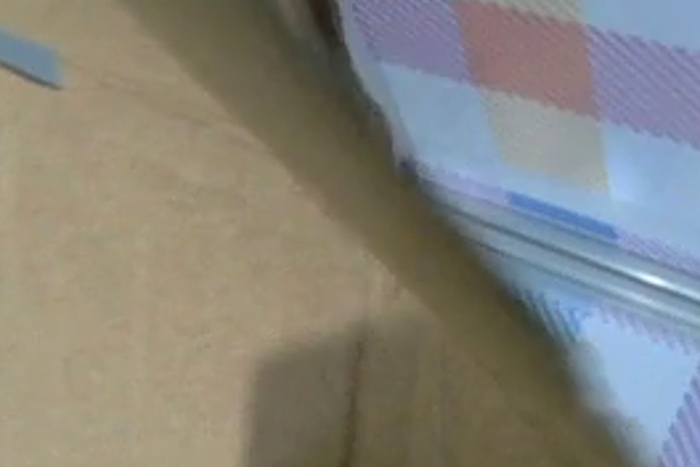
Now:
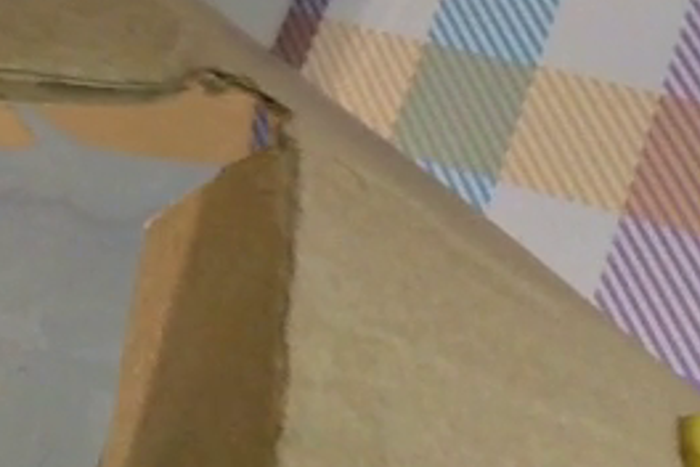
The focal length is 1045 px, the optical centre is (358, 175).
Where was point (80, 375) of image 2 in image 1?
out of view
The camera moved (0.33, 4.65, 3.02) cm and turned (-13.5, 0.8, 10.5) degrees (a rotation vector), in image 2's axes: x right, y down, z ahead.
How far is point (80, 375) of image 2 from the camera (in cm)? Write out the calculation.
Match in image 1: out of view, so can't triangulate
Estimated depth ≈ 62.6 cm
